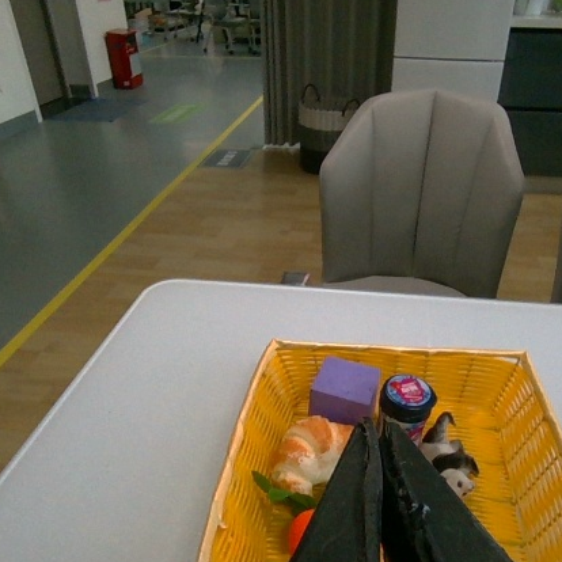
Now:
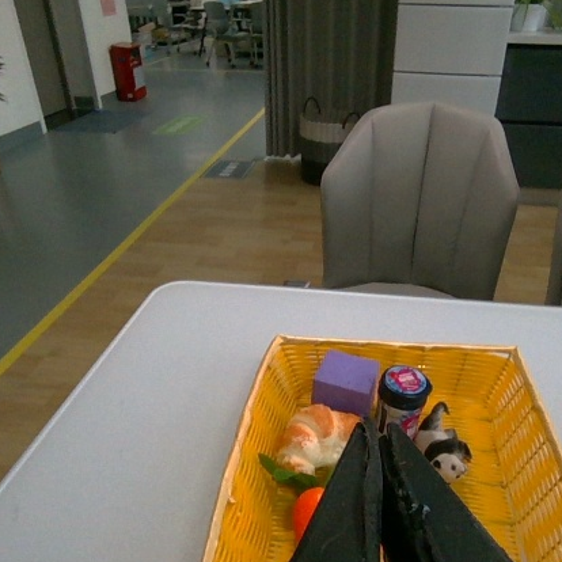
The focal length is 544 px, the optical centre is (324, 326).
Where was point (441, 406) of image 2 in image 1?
[446, 416]
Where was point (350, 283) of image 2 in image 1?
[350, 276]
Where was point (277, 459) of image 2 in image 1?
[272, 476]
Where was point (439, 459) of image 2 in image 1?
[444, 475]
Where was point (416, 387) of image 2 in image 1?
[419, 398]
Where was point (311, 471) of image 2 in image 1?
[308, 490]
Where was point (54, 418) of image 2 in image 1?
[39, 429]
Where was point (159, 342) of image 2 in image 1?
[150, 345]
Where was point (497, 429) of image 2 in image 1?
[505, 440]
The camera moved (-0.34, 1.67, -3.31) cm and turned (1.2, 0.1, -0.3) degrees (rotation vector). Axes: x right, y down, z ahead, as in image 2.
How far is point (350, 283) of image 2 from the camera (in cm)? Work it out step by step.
In image 1: (350, 276)
Lens distortion: small
Without the rotation = (350, 276) rotated by (-1.2, -0.1, 0.3) degrees = (349, 288)
Shift in y = 288 − 283 = 5 px, too small to triangulate
Depth ≈ 138.6 cm
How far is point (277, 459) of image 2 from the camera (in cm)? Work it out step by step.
In image 1: (272, 476)
Lens distortion: small
Without the rotation = (272, 476) rotated by (-1.2, -0.1, 0.3) degrees = (270, 488)
Shift in y = 488 − 459 = 29 px
Pixels from centre = 488 − 326 = 162 px
Depth = (focal length × move down − pixels from centre × move ahead) / shift = (544 × 1.67 − 162 × (-3.31)) / 29 = (908.48 − (-536.22)) / 29 = 1444.7 / 29 = 49.8 cm
